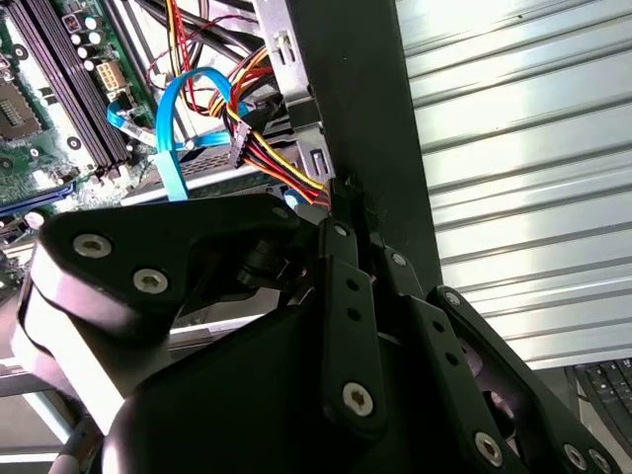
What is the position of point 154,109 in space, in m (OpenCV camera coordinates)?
(-0.135, -0.106, 0.327)

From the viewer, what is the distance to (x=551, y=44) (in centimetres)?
28.6

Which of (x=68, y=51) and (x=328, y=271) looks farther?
(x=68, y=51)

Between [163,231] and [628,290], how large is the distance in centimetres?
46.9

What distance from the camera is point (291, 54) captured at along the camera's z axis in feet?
0.49

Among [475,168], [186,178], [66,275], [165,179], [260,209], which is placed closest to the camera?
[66,275]

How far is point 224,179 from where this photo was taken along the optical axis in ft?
0.66

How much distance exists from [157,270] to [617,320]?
0.49 meters

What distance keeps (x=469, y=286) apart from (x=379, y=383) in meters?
0.37

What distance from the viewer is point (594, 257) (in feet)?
1.23

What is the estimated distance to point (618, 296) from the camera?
0.40 metres

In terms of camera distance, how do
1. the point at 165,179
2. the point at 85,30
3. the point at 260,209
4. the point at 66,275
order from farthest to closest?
the point at 85,30
the point at 165,179
the point at 260,209
the point at 66,275

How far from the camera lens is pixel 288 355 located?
0.251ft

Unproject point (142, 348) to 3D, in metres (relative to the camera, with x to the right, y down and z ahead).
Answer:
(-0.031, 0.021, 0.070)

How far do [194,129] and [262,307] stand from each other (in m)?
0.19

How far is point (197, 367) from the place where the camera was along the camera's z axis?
0.07 metres

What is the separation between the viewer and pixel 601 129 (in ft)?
1.03

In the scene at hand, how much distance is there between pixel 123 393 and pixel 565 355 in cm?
50.1

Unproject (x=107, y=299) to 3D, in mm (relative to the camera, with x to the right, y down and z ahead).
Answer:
(-35, 11, 65)

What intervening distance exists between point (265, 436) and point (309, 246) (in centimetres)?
6.3

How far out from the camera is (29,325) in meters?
0.08

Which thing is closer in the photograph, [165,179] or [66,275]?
[66,275]

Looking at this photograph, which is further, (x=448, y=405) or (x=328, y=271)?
(x=328, y=271)
